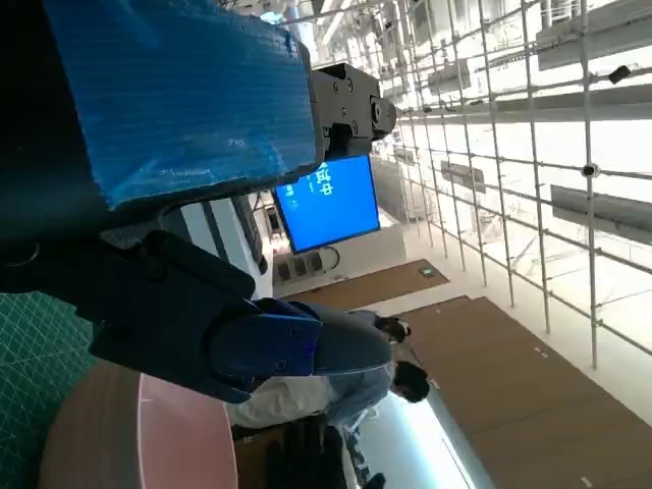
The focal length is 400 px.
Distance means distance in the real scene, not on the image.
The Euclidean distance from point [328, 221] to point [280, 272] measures 240cm.
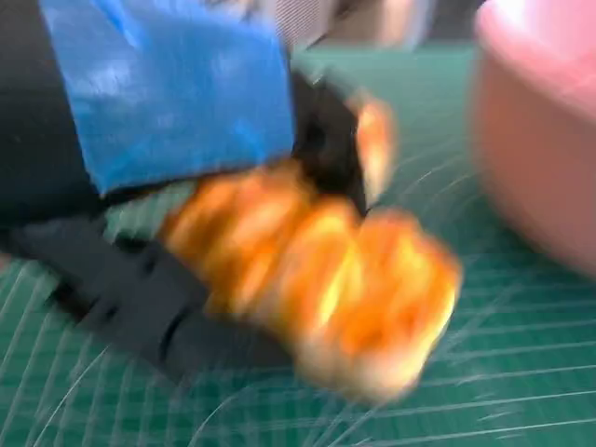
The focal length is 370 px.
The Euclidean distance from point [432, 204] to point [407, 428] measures 12cm.
